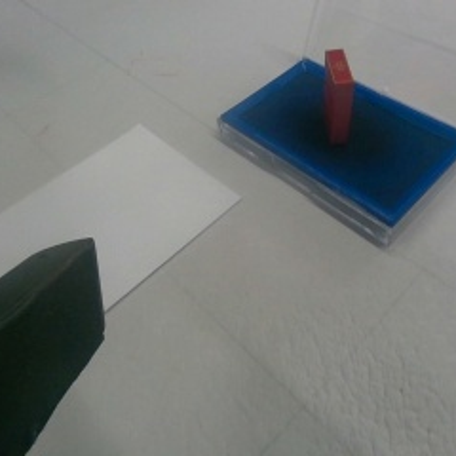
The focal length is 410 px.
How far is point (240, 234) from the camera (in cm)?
23.2
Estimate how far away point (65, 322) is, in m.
0.076
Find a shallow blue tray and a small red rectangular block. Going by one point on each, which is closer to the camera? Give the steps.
Shallow blue tray: at (348, 149), depth ≈ 24.5 cm
Small red rectangular block: at (337, 84), depth ≈ 21.5 cm
Compare the depths: 21.5 < 24.5
Closer: small red rectangular block
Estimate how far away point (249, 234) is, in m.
0.232
